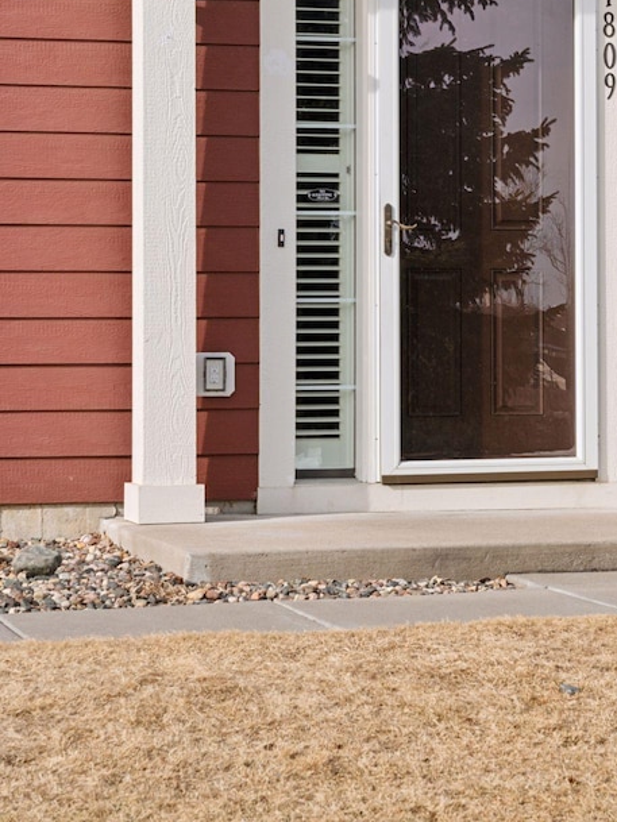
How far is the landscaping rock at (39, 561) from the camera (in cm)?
1211.7
